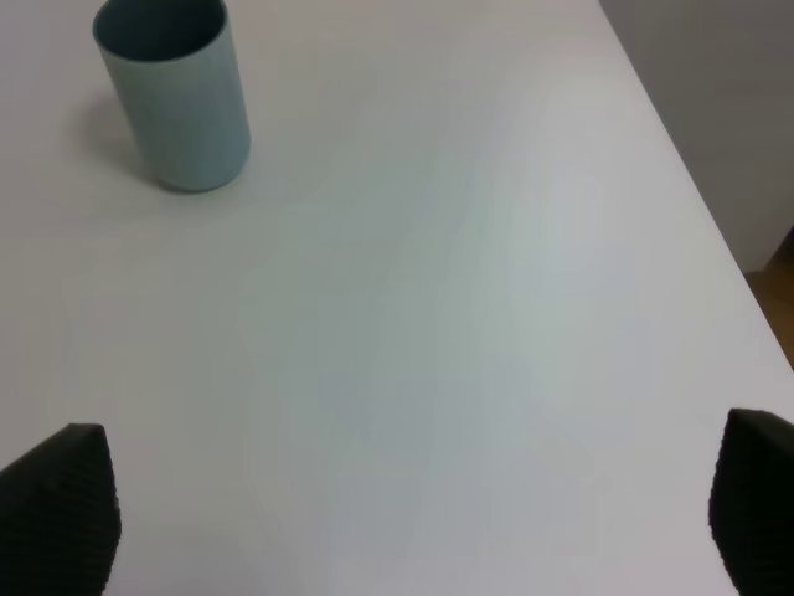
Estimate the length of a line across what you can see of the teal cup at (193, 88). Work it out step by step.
True size: about 6.6 cm
Edges: (120, 103), (240, 79)
Size in pixels = sqrt((240 - 120)^2 + (103 - 79)^2) = 122 px
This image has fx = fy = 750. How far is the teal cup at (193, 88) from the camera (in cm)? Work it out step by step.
Distance = focal length * true size / size in pixels = 750 * 6.6 / 122 = 40.6 cm
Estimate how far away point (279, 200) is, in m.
0.47
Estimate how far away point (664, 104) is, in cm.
94.1
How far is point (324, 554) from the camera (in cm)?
33.9
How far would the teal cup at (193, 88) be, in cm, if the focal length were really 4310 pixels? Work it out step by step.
Distance = focal length * true size / size in pixels = 4310 * 6.6 / 122 = 233.2 cm
